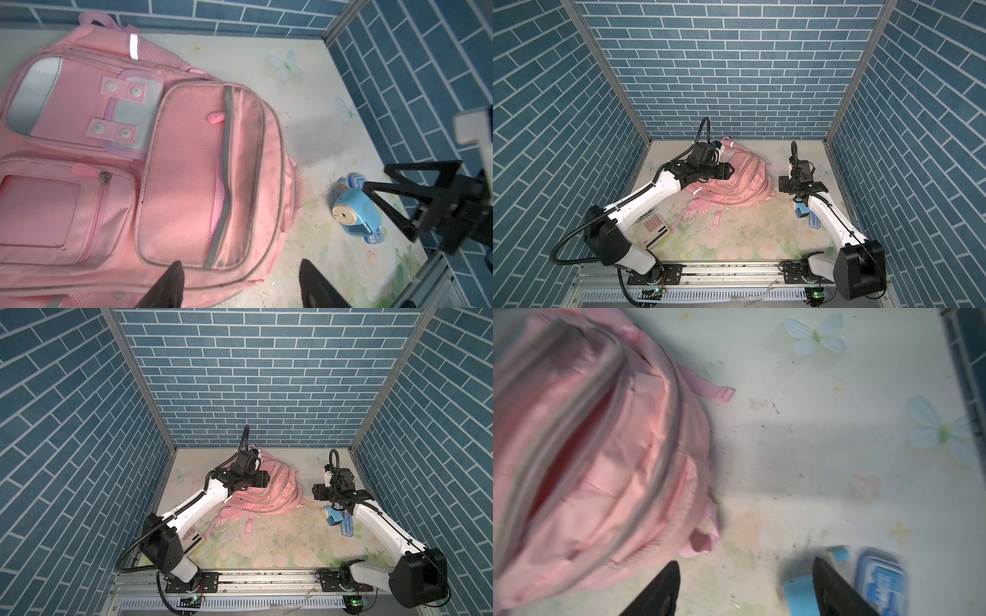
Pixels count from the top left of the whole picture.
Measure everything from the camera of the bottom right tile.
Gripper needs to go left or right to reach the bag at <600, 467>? left
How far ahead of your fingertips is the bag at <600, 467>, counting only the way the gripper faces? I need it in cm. around 8.4 centimeters
